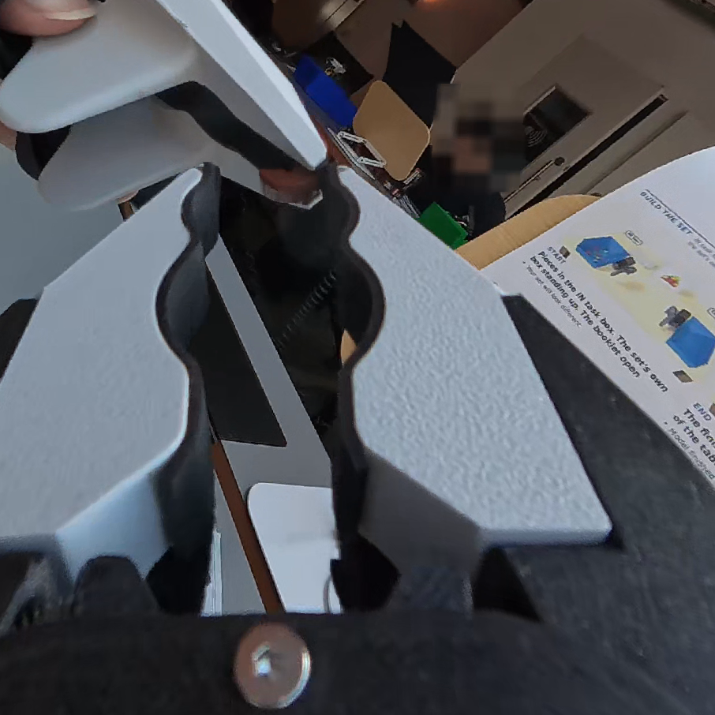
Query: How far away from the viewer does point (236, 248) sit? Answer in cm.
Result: ~276.1 cm.
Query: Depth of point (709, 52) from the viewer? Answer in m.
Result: ~4.387 m.
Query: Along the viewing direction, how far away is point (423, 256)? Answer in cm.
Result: ~10.3 cm.
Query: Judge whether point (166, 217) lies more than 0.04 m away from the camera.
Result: Yes.
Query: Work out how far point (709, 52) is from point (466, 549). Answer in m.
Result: ~5.426 m.
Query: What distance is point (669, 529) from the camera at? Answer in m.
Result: ~0.073 m.
